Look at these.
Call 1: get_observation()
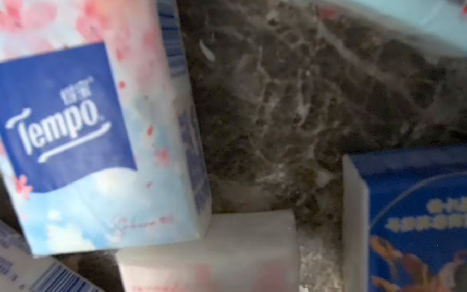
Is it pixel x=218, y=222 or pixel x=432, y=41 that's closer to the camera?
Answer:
pixel x=432, y=41
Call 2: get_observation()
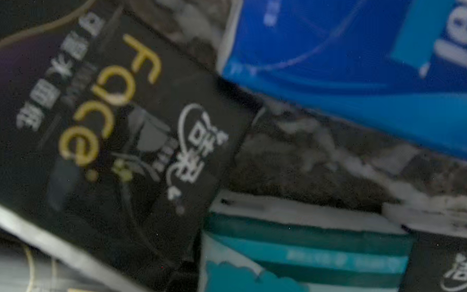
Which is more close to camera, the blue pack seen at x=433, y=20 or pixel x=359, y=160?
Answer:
the blue pack seen at x=433, y=20
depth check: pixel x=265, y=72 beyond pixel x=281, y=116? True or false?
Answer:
false
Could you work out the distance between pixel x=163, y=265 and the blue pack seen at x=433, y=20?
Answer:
7 cm
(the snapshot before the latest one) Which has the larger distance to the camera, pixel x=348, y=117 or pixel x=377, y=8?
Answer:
pixel x=348, y=117
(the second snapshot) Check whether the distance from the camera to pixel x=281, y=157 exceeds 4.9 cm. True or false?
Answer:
true
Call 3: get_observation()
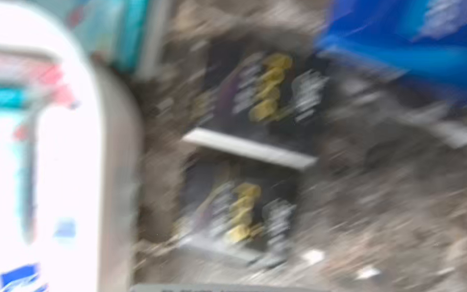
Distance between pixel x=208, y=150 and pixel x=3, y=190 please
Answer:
10 cm
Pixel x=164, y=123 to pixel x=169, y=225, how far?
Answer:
6 cm
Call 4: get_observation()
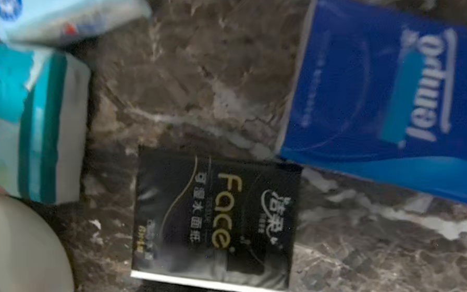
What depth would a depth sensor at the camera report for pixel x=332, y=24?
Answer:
12 cm
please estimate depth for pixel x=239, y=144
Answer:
15 cm
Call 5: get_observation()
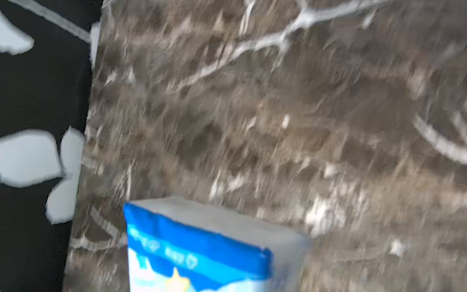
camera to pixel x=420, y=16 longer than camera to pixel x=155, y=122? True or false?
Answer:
false
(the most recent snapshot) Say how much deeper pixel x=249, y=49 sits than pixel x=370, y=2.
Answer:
7 cm
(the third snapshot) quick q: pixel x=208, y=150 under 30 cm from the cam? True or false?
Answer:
true
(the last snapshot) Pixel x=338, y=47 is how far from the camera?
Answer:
31 cm
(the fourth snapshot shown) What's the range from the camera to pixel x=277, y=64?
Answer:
15 cm
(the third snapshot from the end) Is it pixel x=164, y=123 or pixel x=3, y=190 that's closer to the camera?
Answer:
pixel x=3, y=190
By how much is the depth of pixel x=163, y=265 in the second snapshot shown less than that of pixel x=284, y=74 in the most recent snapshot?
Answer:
26 cm
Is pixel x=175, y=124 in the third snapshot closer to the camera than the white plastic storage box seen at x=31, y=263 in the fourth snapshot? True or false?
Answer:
false
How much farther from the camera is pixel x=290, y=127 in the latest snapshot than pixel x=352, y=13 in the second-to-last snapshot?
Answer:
19 cm
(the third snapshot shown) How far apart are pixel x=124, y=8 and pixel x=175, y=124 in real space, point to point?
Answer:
6 cm
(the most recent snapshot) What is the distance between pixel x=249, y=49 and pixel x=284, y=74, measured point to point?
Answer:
5 cm
